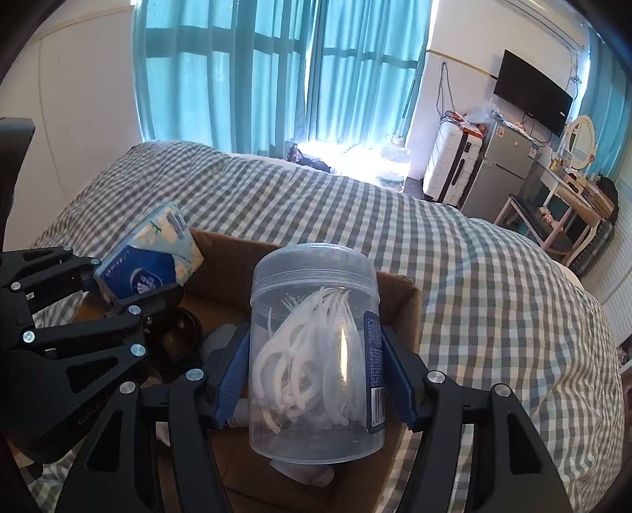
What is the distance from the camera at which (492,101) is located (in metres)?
1.17

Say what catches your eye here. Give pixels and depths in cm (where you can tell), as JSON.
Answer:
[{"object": "clear plastic jar", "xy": [316, 355]}, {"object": "open cardboard box", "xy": [402, 294], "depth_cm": 13.4}]

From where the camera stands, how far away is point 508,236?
10.01 inches

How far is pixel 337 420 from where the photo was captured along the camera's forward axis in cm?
7.6

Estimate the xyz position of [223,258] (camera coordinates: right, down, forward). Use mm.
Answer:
(-64, -4, 161)

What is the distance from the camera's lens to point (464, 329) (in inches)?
7.43

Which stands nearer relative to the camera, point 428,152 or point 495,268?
point 495,268

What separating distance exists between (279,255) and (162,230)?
8.6 cm

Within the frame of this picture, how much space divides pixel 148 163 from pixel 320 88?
1.90 metres

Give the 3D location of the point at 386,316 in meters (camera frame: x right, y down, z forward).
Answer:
(0.046, 0.034, 0.153)

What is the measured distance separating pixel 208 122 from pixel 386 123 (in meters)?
1.53

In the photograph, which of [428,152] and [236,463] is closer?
[236,463]

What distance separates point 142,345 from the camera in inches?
3.26

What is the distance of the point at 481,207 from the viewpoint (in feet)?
4.89

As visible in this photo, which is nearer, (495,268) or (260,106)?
(495,268)

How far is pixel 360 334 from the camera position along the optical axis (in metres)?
0.09

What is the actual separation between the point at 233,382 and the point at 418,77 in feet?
7.16

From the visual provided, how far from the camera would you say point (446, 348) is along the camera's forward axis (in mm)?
186
